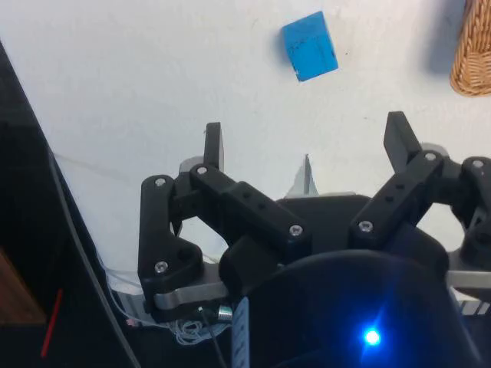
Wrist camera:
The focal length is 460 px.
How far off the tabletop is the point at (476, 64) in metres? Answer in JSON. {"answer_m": 0.060}
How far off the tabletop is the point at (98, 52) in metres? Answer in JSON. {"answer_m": 0.000}
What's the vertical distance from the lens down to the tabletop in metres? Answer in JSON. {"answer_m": 0.529}
